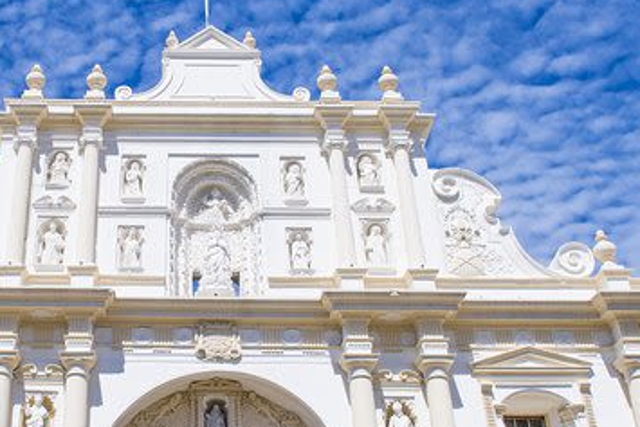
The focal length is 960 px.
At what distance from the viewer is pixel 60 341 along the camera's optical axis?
691 inches

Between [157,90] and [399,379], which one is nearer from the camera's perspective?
[399,379]

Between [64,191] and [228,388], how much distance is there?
5.47 meters

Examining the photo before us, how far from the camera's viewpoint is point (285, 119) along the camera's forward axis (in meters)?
21.1

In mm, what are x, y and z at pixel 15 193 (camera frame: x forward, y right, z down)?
(19348, -6279, -413)

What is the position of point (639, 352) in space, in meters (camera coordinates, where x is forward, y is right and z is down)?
(18.77, 5.93, 2.60)

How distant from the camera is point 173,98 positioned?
21452 mm

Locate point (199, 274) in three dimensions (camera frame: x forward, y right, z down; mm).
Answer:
(19553, -2470, 1255)

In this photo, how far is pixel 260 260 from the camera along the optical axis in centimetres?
1956

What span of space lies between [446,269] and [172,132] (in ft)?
21.4

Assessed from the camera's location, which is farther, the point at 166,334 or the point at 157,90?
the point at 157,90

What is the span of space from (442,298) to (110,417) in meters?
6.49

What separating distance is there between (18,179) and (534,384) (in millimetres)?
11025

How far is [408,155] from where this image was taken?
21088 millimetres

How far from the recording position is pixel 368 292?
59.0ft

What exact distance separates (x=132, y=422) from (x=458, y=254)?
7.45m

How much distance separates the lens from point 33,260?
18813 millimetres

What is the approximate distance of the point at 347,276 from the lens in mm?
18598

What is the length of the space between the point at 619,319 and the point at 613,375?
41.8 inches

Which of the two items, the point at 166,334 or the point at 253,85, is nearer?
the point at 166,334

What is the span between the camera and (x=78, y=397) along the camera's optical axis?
664 inches
